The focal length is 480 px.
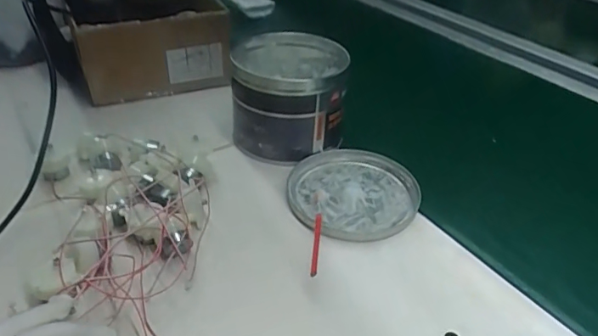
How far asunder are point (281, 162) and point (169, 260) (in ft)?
0.577

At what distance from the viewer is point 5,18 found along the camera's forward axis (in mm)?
608

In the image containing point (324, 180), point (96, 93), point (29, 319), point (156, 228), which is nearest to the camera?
point (29, 319)

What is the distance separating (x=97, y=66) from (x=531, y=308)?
505mm

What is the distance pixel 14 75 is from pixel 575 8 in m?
1.260

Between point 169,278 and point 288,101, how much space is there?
0.205 meters

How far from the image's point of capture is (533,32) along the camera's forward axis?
1.332 m

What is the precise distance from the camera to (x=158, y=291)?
373 mm

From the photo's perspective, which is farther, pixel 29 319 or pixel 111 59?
pixel 111 59

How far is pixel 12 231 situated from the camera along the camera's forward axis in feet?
1.429

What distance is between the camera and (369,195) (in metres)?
0.489

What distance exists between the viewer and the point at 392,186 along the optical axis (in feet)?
1.659

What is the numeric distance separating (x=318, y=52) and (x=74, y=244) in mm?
337

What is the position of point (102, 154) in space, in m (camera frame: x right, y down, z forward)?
(-0.192, -0.013, 0.471)

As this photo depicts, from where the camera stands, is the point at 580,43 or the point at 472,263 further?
the point at 580,43

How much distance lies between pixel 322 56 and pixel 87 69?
0.893ft

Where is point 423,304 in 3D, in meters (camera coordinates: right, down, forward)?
(0.100, 0.110, 0.388)

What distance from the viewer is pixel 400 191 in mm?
499

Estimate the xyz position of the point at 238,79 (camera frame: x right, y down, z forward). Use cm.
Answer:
(-6.3, -9.2, 50.0)

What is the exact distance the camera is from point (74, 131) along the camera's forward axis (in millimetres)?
634

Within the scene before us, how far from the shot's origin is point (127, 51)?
1.784ft

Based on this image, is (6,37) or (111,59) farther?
(6,37)

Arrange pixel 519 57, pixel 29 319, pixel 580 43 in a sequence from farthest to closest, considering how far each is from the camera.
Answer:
pixel 580 43 > pixel 519 57 > pixel 29 319
